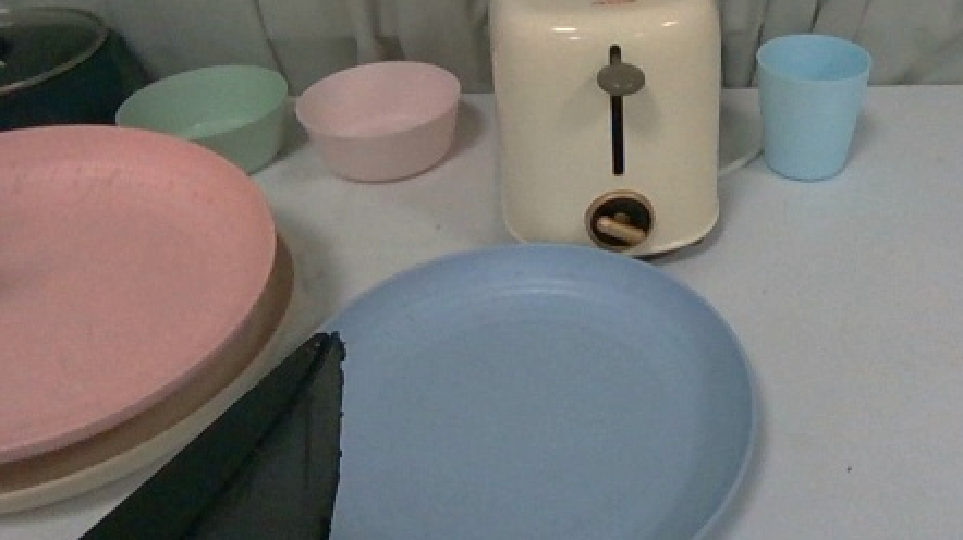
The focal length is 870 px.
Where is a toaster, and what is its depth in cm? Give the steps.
Location: (606, 72)
Endpoints: (495, 82), (717, 82)
Size in the image = 717 - 495 = 222 px
True size: about 12.5 cm
Distance from the camera = focal length * true size / size in the image = 870 * 12.5 / 222 = 49.0 cm
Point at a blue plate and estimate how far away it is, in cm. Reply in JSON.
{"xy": [550, 403], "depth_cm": 42.9}
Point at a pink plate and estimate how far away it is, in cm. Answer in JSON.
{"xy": [79, 264], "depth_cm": 52.6}
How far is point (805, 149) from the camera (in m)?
0.588
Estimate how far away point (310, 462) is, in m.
0.093
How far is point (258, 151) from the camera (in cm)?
63.0
